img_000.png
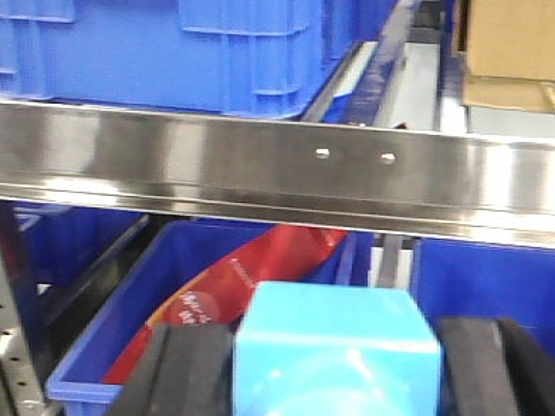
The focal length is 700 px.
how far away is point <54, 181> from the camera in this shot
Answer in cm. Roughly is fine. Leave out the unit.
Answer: 69
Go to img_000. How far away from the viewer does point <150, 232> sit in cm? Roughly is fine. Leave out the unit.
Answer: 159
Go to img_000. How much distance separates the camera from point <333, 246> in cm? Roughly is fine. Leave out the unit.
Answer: 118
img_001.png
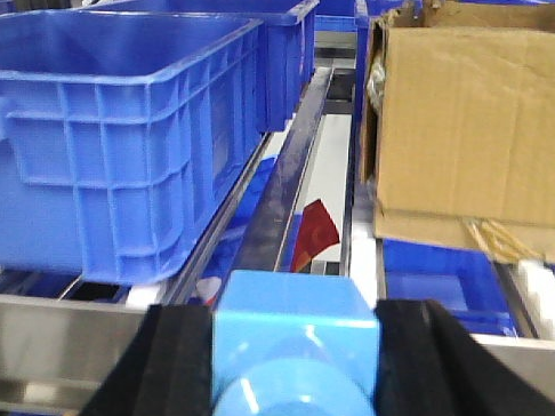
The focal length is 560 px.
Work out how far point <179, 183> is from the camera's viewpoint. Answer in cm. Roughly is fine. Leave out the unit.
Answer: 45
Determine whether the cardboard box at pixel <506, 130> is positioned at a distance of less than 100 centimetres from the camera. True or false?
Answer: true
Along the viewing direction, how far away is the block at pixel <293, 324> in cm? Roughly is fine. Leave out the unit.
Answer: 10
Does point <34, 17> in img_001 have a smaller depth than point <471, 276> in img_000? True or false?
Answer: true
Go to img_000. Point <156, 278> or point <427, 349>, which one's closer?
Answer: point <427, 349>
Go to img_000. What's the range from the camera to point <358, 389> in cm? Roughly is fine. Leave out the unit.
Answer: 9
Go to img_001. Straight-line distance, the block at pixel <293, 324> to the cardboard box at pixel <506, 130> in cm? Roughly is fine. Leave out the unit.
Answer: 40
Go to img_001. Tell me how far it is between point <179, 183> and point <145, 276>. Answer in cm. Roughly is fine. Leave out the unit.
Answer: 8
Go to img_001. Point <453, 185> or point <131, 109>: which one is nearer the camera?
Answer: point <131, 109>
